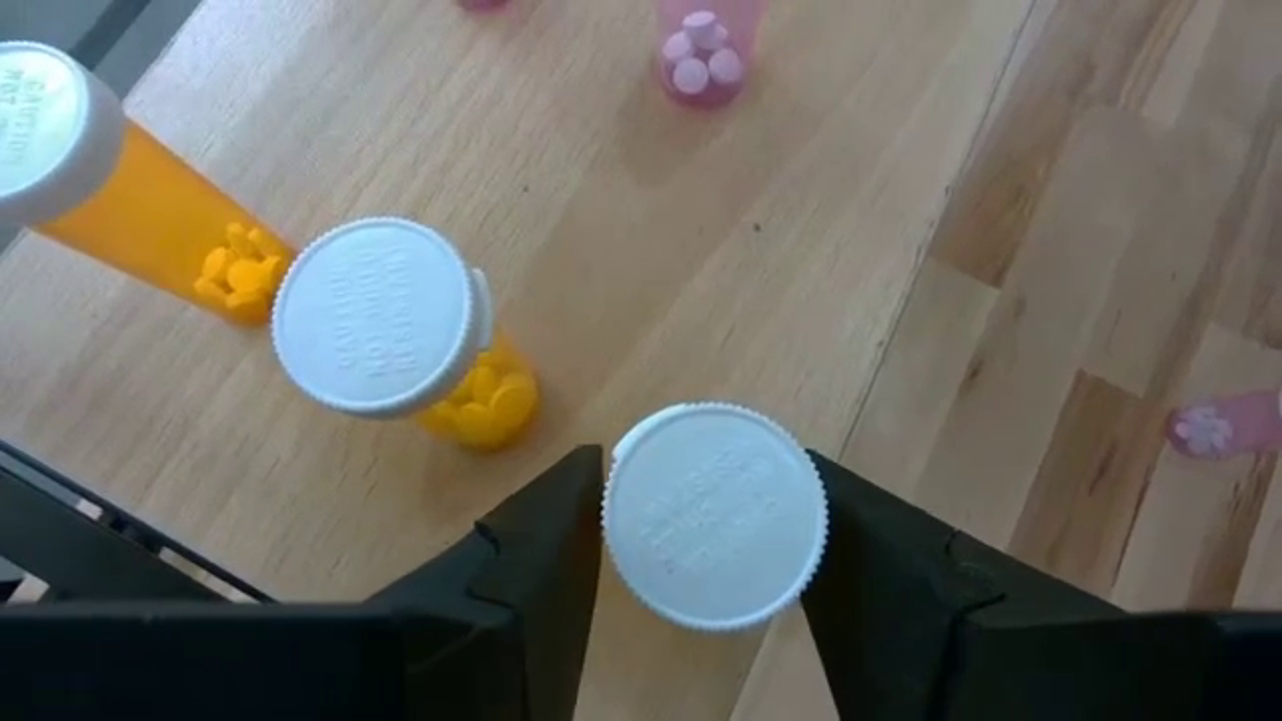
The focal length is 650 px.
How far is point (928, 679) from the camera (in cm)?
6.4
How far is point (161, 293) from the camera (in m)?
0.151
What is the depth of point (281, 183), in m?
0.160
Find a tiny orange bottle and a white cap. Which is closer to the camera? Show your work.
Tiny orange bottle: at (101, 189), depth ~ 9.7 cm
White cap: at (714, 509), depth ~ 7.5 cm
Compare the depths: 7.5 < 9.7
Answer: white cap
